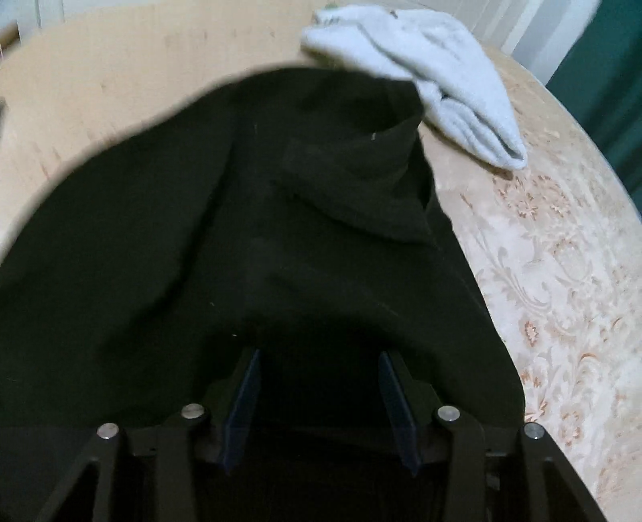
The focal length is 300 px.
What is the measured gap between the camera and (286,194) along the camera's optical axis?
0.387 ft

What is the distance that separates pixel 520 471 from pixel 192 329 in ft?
0.370

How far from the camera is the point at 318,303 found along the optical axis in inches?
4.10

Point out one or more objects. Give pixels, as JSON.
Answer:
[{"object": "black garment", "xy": [241, 241]}]

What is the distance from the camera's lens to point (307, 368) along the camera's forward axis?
0.101 metres

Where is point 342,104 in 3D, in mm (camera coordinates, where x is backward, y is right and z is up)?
(-144, 9, 96)

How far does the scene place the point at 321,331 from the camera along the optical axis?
0.103 metres

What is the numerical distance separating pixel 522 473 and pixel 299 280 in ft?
0.295

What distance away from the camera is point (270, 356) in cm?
10.2

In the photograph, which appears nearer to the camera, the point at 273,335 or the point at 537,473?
the point at 537,473

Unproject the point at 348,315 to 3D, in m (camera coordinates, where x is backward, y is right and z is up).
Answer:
(-0.103, 0.007, -0.013)

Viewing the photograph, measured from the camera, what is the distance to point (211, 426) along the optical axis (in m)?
0.064

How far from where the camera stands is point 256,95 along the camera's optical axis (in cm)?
13.4

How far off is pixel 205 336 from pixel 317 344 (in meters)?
0.042

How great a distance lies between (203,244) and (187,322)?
0.032 m

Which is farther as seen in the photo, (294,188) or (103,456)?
(294,188)

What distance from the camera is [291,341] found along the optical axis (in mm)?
103
